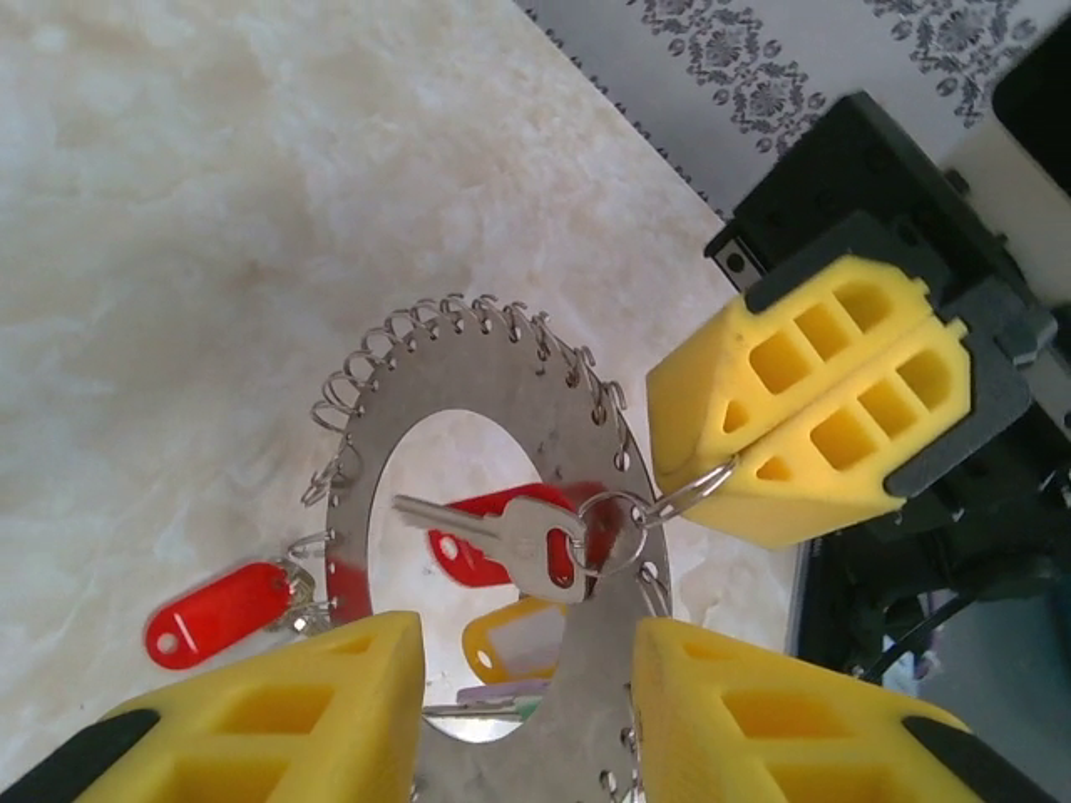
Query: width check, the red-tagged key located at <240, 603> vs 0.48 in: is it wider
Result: Yes
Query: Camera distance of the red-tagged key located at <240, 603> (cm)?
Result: 23.0 cm
